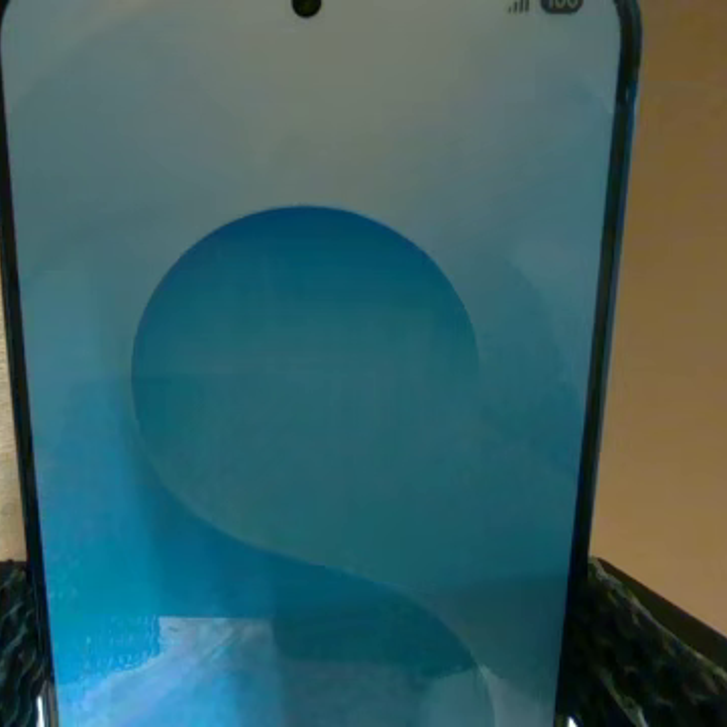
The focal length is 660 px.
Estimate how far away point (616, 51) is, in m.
0.07
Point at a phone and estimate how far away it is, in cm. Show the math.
Pixel: (312, 178)
Endpoints: (11, 363), (604, 363)
Size in pixels = 604 - 11 = 593 px
Physical size ≈ 7.5 cm
Depth = focal length * physical size / size in pixels = 660 * 7.5 / 593 = 8.3 cm
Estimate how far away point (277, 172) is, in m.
0.08
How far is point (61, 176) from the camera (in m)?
0.08
